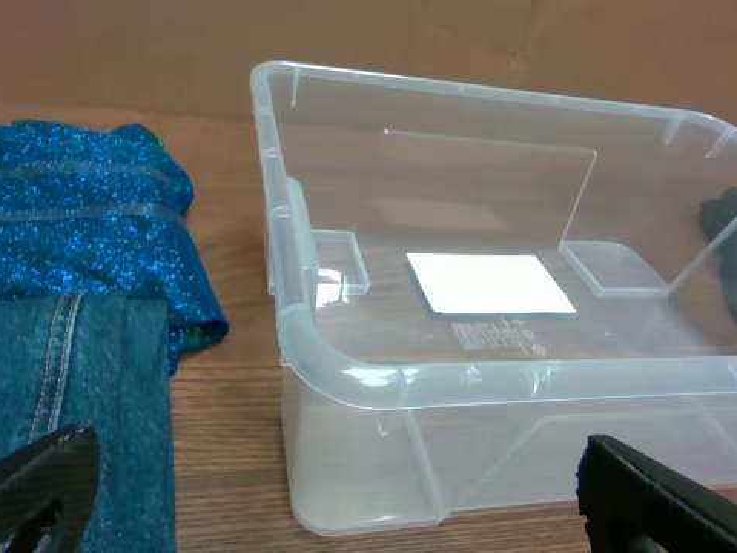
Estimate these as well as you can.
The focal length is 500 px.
Question: Work out how far the surface at (403, 309) is from the camera's viewpoint.
A. 18.5 cm
B. 137.2 cm
C. 70.4 cm
D. 36.1 cm
Answer: D

Question: How much more distant than the surface at (281, 97) is the surface at (135, 148)?
A. 2.8 cm
B. 0.7 cm
C. 1.4 cm
D. 5.6 cm
Answer: D

Question: what depth is the surface at (605, 23) at
A. 37.1 cm
B. 107.1 cm
C. 63.0 cm
Answer: C

